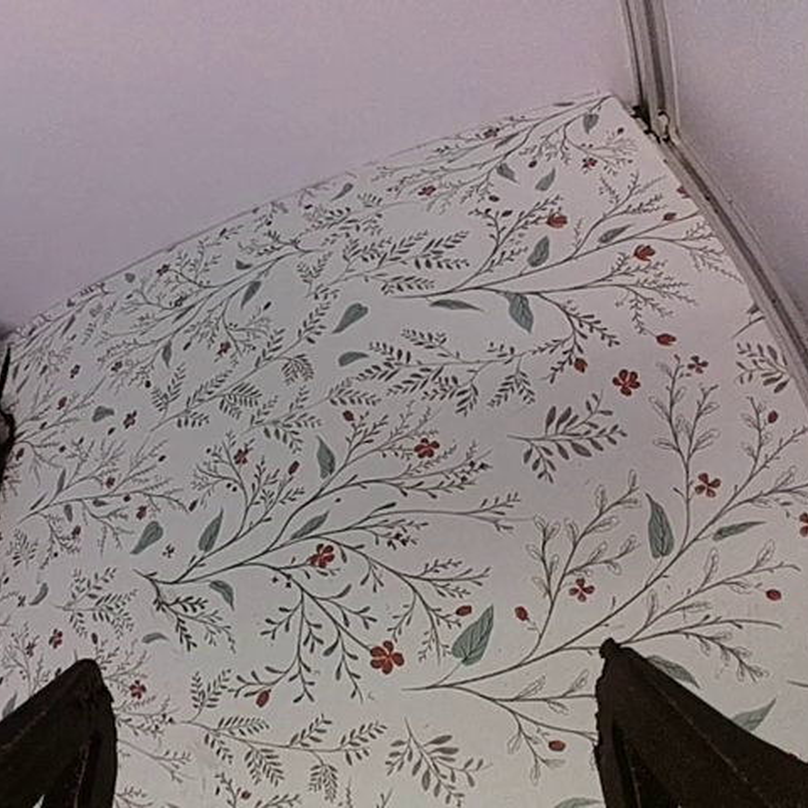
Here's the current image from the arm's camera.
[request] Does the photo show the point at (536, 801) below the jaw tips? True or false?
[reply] True.
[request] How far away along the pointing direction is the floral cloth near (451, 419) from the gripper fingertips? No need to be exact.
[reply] Looks like 25 cm.
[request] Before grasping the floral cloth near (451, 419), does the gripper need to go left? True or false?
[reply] False
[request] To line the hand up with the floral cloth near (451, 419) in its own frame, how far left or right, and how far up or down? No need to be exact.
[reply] Move 6 cm right and 7 cm down.
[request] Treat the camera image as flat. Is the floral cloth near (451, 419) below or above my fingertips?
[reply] The floral cloth near (451, 419) appears above the fingertips in the camera image.
